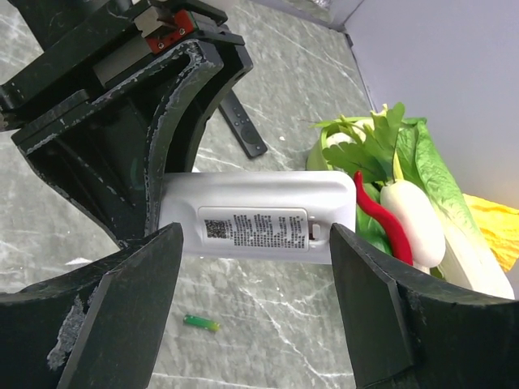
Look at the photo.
Would the gripper still be short of the white remote at [259, 227] after advancing 2 centimetres in the direction it points? -> No
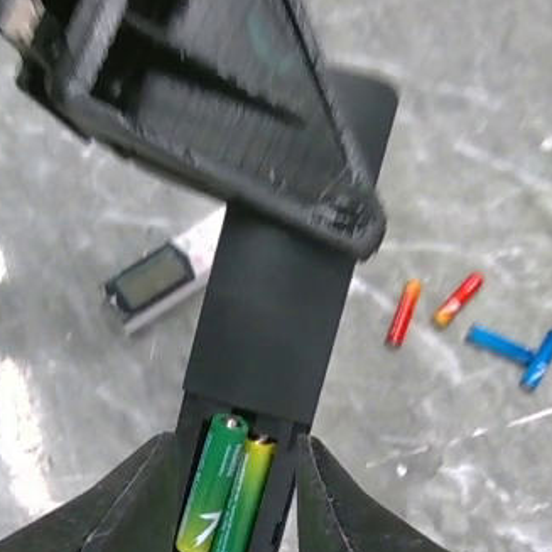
Would the gripper still be short of the black remote control at [287, 247] after advancing 9.5 centimetres in the direction it points? -> No
